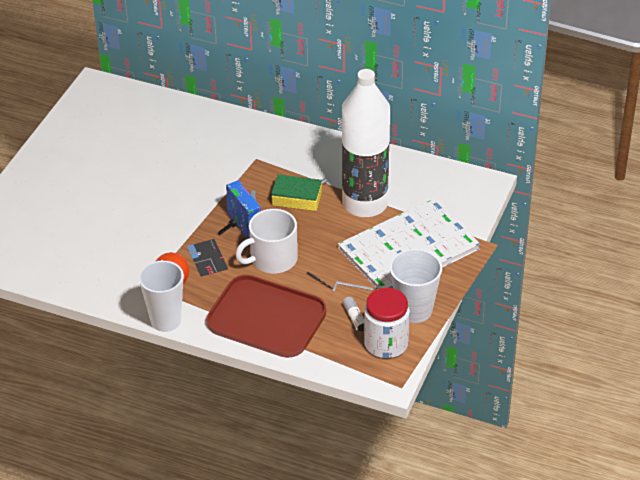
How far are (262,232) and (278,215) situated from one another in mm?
49

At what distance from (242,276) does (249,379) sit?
3.316 ft

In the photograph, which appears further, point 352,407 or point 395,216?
point 352,407

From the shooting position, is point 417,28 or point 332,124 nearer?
point 417,28

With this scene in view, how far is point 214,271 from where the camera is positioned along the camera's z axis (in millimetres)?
3145

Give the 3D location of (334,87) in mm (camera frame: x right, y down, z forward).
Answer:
(29, -309, 3464)

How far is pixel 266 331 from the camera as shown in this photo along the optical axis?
3033 millimetres

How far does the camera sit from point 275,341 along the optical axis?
301.5 cm

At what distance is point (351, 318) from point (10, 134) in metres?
1.987

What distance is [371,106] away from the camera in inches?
121.05

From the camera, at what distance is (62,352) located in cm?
416.3

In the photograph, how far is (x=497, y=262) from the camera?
3621 mm

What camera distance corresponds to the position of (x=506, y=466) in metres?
3.896

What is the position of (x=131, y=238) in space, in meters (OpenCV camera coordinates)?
(-0.355, -0.003, 3.212)

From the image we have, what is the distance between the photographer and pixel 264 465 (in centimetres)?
390.7

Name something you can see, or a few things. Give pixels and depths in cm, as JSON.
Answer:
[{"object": "sponge", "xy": [296, 192], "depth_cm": 324.8}, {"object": "jar", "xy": [386, 323], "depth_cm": 292.4}]

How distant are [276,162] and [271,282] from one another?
34.3 cm

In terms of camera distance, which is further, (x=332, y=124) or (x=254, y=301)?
(x=332, y=124)
